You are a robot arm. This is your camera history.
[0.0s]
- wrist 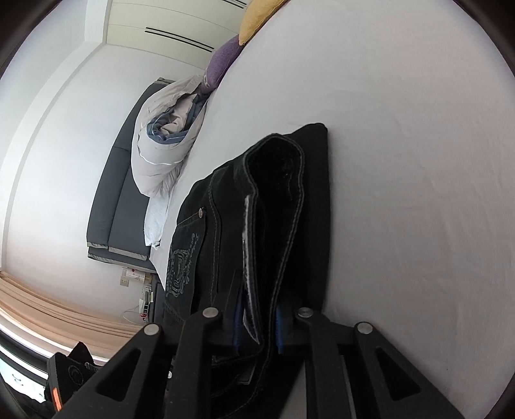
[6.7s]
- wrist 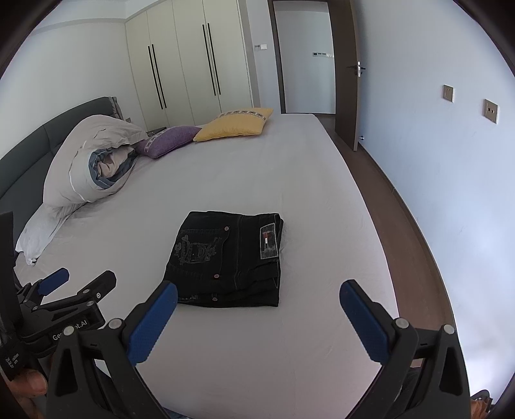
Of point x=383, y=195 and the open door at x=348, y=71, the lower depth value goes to point x=383, y=195.
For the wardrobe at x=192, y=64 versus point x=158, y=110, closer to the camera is the wardrobe at x=192, y=64.
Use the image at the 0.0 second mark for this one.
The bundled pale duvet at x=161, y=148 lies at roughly 75.4 cm from the camera.
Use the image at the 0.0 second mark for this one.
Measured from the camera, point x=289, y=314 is 7.9 cm away.
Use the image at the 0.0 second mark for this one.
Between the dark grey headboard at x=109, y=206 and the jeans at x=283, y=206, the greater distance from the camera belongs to the dark grey headboard.
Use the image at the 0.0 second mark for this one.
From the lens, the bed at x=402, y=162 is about 7.2 cm away.
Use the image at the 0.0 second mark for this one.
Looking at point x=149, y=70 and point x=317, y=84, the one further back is point x=149, y=70.
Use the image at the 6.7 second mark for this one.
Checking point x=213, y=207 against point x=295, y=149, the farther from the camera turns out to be point x=295, y=149.
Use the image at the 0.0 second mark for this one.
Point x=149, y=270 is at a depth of 151.0 cm.
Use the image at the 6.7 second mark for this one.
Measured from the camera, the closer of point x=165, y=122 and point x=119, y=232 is point x=119, y=232.
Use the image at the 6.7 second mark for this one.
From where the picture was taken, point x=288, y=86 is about 294.3 cm away.
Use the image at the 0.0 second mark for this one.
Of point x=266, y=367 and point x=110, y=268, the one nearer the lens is point x=266, y=367.
